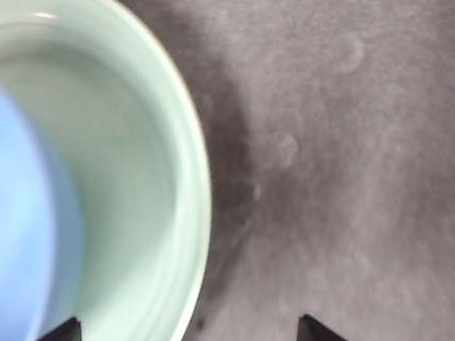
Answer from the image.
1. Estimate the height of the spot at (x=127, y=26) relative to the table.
Roughly 2.6 centimetres
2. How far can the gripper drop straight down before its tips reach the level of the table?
Roughly 6.5 centimetres
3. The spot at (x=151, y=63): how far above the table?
Roughly 2.3 centimetres
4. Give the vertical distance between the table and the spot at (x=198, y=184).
Roughly 2.3 centimetres
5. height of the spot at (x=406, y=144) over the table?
Roughly 0.0 centimetres
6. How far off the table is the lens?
Roughly 18.5 centimetres
